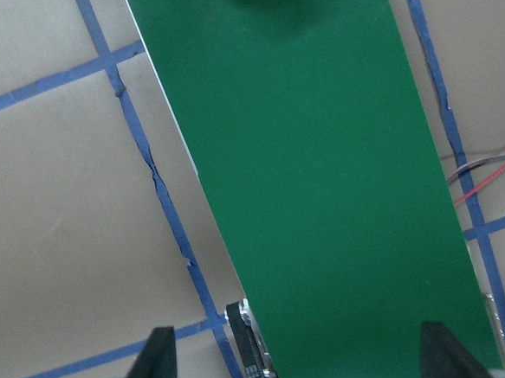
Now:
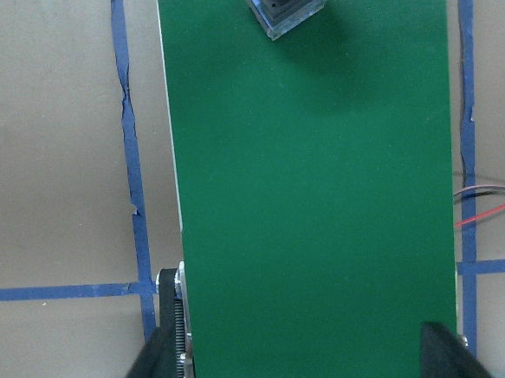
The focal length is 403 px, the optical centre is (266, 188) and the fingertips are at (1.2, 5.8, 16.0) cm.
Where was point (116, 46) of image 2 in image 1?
[134, 134]
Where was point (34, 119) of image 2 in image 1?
[83, 212]
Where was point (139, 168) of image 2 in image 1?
[182, 226]
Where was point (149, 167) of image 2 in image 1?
[189, 224]
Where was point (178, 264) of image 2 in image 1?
[241, 298]
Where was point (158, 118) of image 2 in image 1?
[185, 183]
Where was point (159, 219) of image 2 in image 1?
[210, 263]
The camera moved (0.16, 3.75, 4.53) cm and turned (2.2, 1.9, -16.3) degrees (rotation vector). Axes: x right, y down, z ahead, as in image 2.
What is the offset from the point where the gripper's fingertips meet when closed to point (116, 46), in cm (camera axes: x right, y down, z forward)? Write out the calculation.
In image 1: (134, 134)
Lens distortion: small
Without the rotation = (134, 134) rotated by (-2.2, -1.9, 16.3) degrees = (139, 112)
Shift in y = 112 - 46 = 66 px
Pixels from centre = 112 - 188 = -76 px
Depth = (focal length * move down - pixels from centre * move ahead) / shift = (403 * 3.75 - (-76) * 4.53) / 66 = (1511.25 - (-344.28)) / 66 = 1855.53 / 66 = 28.1 cm
Right of the camera = (x - centre x) * depth / focal length = (116 - 266) * 28.1 / 403 = -10.5 cm
Down from the camera = (y - centre y) * depth / focal length = (46 - 188) * 28.1 / 403 = -9.9 cm
From the fingertips = (right, down, depth) - fingertips = (-10.5, -9.9, 28.1) - (1.2, 5.8, 16.0) = (-11.7, -15.7, 12.1) cm
Between the fingers? no
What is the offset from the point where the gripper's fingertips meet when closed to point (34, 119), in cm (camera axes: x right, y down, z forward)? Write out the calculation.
In image 1: (83, 212)
Lens distortion: small
Without the rotation = (83, 212) rotated by (-2.2, -1.9, 16.3) degrees = (65, 173)
Shift in y = 173 - 119 = 54 px
Pixels from centre = 173 - 188 = -15 px
Depth = (focal length * move down - pixels from centre * move ahead) / shift = (403 * 3.75 - (-15) * 4.53) / 54 = (1511.25 - (-67.95)) / 54 = 1579.2 / 54 = 29.2 cm
Right of the camera = (x - centre x) * depth / focal length = (34 - 266) * 29.2 / 403 = -16.8 cm
Down from the camera = (y - centre y) * depth / focal length = (119 - 188) * 29.2 / 403 = -5.0 cm
From the fingertips = (right, down, depth) - fingertips = (-16.8, -5.0, 29.2) - (1.2, 5.8, 16.0) = (-18.0, -10.8, 13.2) cm
Between the fingers? no
